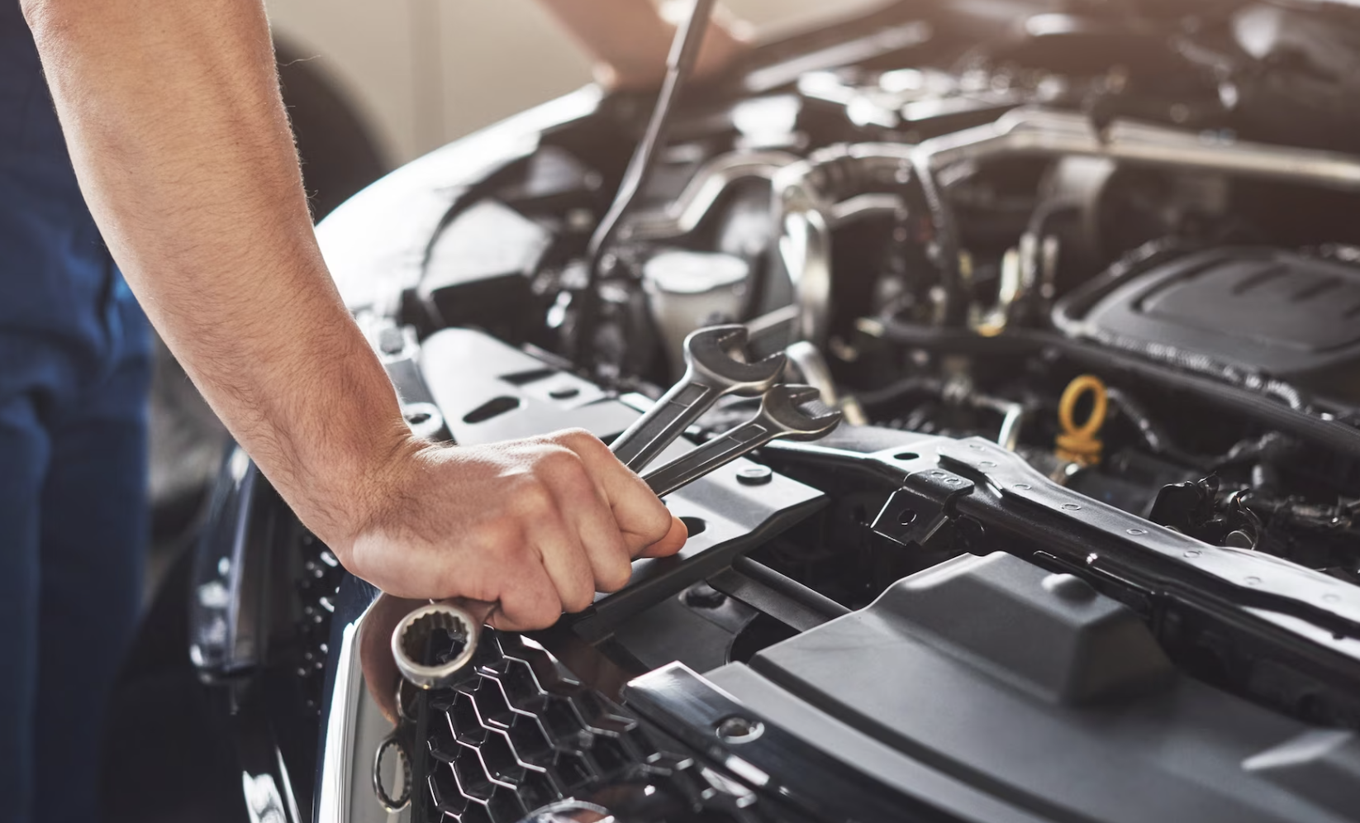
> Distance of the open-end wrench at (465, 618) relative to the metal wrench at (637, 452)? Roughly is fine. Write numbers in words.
Ten centimetres.
